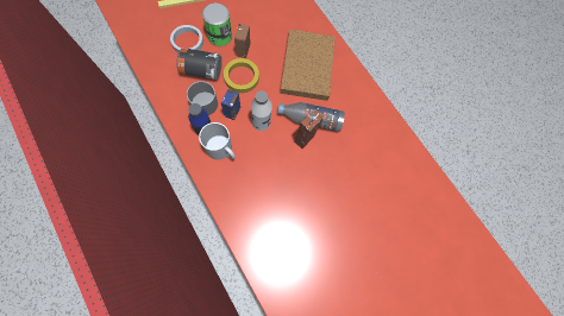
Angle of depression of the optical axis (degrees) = 75
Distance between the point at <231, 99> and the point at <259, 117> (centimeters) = 9.1
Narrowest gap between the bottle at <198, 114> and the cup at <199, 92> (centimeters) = 1.7
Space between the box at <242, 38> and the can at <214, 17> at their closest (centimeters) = 2.8
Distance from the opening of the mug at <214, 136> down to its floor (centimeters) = 9.3
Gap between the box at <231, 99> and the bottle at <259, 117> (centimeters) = 4.5
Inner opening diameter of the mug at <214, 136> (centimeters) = 6.8
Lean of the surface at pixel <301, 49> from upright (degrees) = 90
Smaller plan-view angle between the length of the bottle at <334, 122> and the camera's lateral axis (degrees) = 11
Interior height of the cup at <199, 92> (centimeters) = 6.1
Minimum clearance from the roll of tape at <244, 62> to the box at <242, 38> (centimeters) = 1.5
